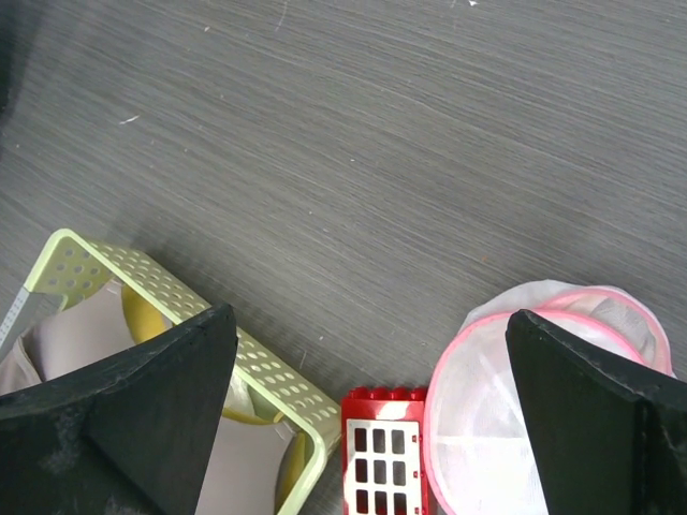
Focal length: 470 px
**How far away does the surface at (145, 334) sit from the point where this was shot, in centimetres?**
40.8

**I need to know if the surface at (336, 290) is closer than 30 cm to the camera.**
no

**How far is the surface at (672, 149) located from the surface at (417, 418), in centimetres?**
26.3

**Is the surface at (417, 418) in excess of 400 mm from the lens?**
no

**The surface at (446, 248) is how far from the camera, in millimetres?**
362

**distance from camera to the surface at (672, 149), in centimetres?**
30.9

